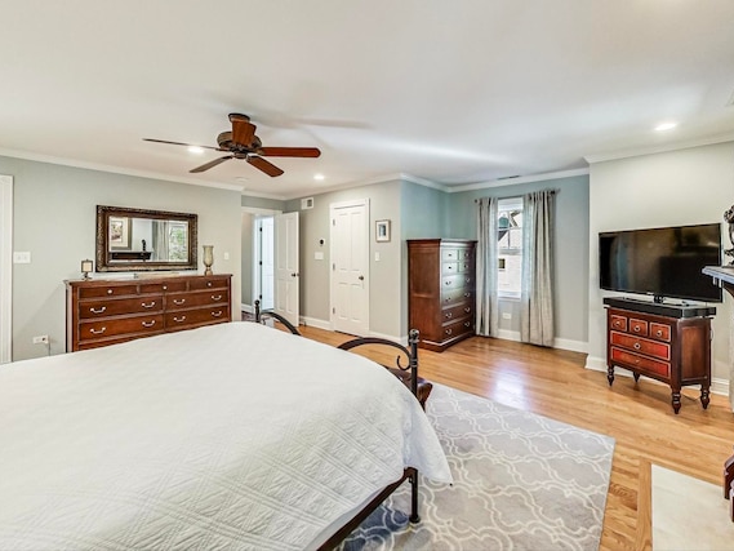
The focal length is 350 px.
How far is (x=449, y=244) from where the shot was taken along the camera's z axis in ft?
15.6

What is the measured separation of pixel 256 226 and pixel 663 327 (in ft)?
22.8

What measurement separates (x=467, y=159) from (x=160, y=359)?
142 inches

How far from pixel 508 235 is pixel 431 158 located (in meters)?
2.06

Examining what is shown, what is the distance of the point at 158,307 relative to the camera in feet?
14.5

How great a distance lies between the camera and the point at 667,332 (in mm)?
2828

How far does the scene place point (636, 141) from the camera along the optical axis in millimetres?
3198

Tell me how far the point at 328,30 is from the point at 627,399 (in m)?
3.71

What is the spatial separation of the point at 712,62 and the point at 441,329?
11.5 feet

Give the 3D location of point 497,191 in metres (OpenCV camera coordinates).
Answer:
(2.01, -1.29, 5.24)

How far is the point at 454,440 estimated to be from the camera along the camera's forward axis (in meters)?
2.45

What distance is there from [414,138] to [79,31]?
242 centimetres

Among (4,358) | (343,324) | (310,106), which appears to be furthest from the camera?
(343,324)

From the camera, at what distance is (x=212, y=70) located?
2.18 m

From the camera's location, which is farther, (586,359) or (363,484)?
(586,359)

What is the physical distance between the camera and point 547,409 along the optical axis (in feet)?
9.47

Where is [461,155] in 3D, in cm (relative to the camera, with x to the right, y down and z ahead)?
(107, -135, 386)

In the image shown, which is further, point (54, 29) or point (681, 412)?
point (681, 412)

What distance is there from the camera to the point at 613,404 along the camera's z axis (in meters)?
2.95

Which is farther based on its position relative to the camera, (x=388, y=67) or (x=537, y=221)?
(x=537, y=221)

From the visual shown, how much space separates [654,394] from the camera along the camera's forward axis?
312 centimetres

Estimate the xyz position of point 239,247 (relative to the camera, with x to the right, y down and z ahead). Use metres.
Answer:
(-2.04, -0.46, 5.75)

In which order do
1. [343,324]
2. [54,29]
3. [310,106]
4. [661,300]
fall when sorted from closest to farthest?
[54,29] < [310,106] < [661,300] < [343,324]
